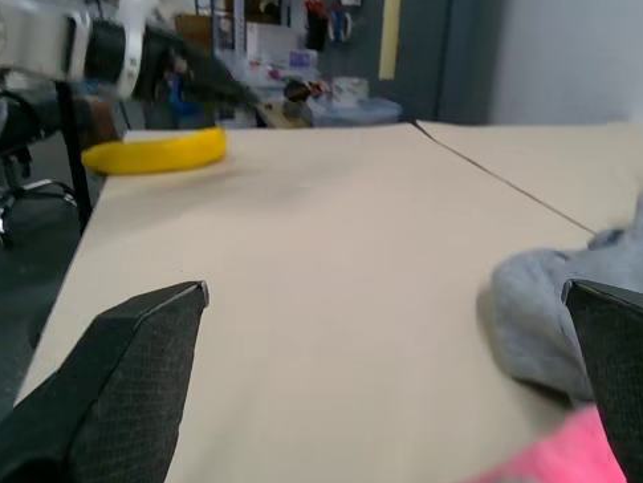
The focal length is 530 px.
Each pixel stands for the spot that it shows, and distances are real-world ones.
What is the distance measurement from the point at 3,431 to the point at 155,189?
0.47m

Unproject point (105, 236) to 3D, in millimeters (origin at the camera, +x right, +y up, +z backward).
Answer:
(-163, 3, -403)

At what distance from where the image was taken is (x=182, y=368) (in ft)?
0.30

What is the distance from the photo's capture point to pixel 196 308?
99mm

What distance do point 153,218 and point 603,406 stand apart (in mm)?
401

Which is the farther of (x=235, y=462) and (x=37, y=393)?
(x=235, y=462)

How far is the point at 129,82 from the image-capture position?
42.1 centimetres

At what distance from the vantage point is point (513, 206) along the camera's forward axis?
0.47m

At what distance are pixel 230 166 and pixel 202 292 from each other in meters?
0.50

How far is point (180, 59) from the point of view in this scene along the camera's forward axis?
434 mm

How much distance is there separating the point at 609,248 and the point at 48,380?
27.8cm

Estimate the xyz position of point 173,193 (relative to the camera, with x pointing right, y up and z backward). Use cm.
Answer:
(-13.8, 4.5, -49.7)

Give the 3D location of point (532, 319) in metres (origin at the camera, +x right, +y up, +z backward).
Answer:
(0.099, -0.036, -0.240)

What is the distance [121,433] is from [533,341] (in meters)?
0.21

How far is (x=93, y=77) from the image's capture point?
416mm

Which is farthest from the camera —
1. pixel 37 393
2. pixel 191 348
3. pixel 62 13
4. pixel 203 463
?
pixel 62 13

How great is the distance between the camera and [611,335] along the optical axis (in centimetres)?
8.4

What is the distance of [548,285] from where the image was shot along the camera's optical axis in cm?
25.3

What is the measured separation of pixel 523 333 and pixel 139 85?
0.35 m

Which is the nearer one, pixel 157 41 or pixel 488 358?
pixel 488 358

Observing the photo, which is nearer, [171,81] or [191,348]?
[191,348]

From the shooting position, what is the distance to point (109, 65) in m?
0.41

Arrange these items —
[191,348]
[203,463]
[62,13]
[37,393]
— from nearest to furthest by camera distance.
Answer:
1. [37,393]
2. [191,348]
3. [203,463]
4. [62,13]
